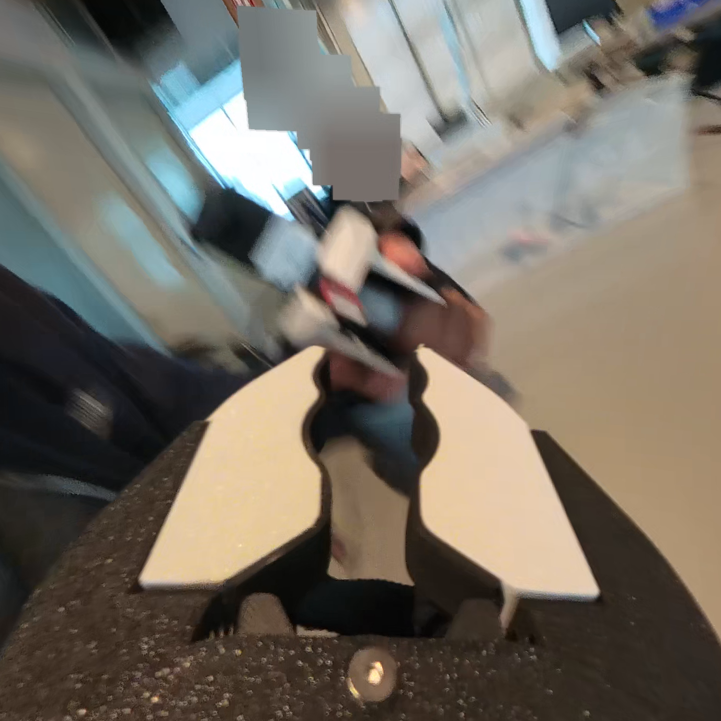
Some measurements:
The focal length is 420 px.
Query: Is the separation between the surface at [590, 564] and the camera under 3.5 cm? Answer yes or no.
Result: no
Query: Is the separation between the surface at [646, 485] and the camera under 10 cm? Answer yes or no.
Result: no
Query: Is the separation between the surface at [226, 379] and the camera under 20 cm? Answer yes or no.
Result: no
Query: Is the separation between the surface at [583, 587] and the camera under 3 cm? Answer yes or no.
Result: no
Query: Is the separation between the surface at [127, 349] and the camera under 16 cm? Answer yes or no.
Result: no
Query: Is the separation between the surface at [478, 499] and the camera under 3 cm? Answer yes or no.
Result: no
